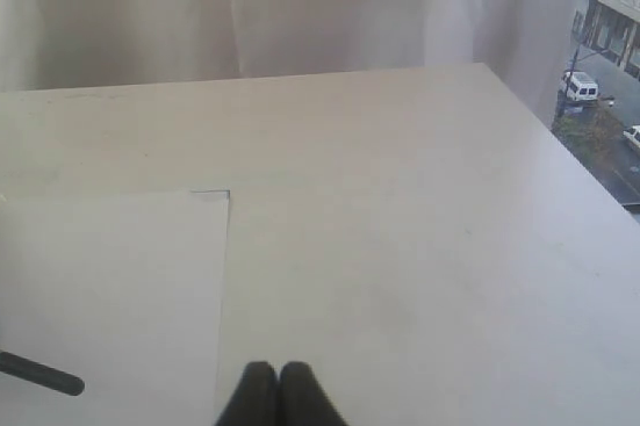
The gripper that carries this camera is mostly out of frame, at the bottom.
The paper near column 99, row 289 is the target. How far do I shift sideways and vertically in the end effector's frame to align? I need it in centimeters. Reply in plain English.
The in-plane displacement from the gripper axis to the paper near column 99, row 289 amounts to 11.4 cm to the left and 8.7 cm down.
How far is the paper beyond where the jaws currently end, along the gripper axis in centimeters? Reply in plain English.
26.2 cm.
